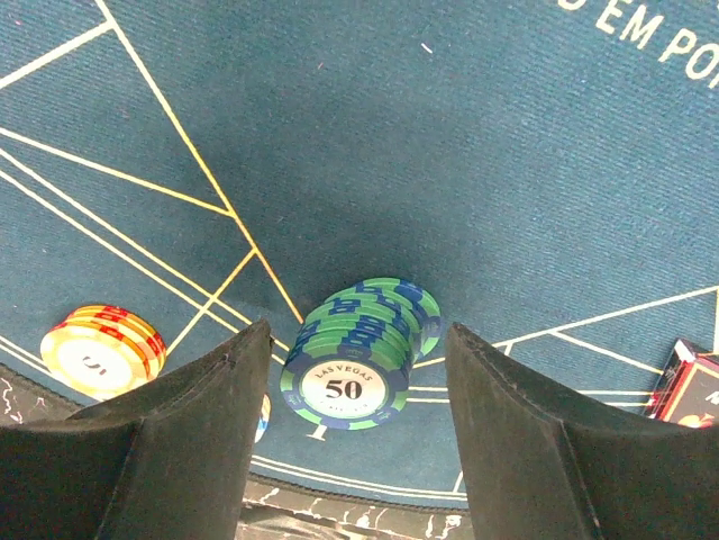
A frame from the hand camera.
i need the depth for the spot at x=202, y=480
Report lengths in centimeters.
The camera is 8.7 cm from the spot at x=202, y=480.
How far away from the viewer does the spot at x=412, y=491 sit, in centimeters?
Roughly 23.1 cm from the viewpoint.
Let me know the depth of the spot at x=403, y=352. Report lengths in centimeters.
The spot at x=403, y=352 sits about 13.4 cm away.
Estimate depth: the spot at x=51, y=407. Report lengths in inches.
Somewhere near 8.1 in.
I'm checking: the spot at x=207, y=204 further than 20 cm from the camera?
Nope
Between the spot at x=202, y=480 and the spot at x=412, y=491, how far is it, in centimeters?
They're about 17.3 cm apart.
